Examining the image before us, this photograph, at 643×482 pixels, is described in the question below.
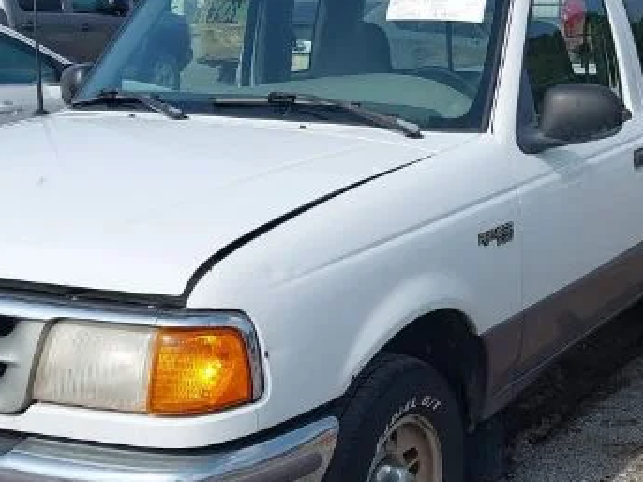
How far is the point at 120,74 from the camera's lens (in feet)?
15.4

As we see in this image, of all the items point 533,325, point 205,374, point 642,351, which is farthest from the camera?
point 642,351

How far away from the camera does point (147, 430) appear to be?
2.81 meters

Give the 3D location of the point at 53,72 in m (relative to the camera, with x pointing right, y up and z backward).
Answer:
(-2.05, 1.29, -9.93)

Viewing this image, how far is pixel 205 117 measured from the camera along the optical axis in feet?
13.9

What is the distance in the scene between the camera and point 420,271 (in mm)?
3397

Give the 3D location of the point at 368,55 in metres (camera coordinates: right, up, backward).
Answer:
(0.16, 0.62, -4.22)

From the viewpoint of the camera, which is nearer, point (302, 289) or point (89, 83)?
point (302, 289)

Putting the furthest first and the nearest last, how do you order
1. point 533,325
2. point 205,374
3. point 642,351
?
point 642,351
point 533,325
point 205,374

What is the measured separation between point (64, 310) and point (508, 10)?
1.99 metres

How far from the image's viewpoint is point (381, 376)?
329 centimetres

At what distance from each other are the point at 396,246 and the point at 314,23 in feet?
4.39

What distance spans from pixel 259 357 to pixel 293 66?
1.73m

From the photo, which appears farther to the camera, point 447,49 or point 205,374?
point 447,49

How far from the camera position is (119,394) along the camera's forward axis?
9.30 feet

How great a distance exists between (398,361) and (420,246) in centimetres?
32

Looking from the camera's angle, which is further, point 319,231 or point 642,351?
point 642,351

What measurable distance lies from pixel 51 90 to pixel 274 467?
22.3 ft

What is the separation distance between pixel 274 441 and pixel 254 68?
73.3 inches

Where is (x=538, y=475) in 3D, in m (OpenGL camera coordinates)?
(0.82, -0.88, -4.60)

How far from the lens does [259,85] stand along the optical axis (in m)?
4.34

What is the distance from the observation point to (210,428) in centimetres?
280

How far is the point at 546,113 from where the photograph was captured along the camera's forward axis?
389cm
